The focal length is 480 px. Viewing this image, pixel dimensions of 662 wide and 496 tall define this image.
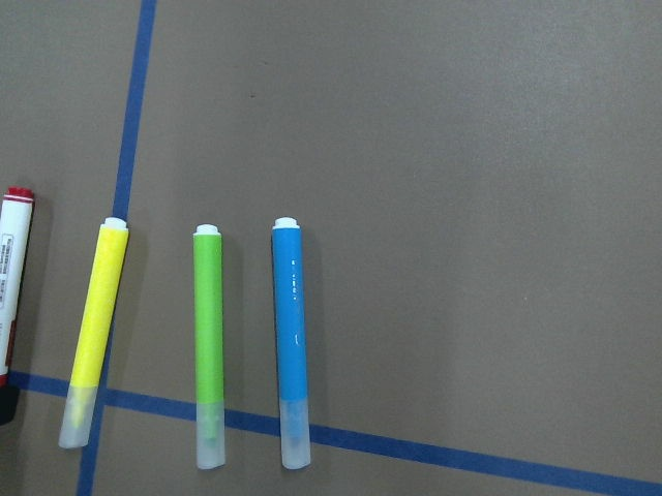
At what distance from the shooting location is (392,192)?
0.264 m

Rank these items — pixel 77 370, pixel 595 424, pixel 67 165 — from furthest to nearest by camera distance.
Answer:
pixel 67 165
pixel 77 370
pixel 595 424

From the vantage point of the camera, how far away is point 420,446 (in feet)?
0.831

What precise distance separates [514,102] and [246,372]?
0.209m

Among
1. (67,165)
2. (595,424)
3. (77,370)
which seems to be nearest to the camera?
(595,424)

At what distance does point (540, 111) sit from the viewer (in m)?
0.254

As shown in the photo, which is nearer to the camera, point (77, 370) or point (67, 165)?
point (77, 370)

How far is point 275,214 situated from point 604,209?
0.175 meters

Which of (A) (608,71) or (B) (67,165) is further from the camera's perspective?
(B) (67,165)

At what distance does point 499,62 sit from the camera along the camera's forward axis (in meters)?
0.259

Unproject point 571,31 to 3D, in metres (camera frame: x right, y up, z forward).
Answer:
(0.128, 0.115, 0.254)

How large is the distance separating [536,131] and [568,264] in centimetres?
7.2

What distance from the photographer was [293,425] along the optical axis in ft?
0.832

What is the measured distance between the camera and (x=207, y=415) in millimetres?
261

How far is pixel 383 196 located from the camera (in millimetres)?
264

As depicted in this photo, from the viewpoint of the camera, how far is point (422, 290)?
0.258 meters

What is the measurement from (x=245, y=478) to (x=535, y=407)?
161mm

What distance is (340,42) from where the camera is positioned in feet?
0.895

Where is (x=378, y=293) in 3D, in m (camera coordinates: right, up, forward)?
(0.026, -0.026, 0.261)

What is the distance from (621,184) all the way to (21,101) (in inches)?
14.00

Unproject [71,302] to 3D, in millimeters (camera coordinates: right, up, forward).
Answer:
(-156, -34, 288)

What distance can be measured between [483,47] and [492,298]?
13.7 cm
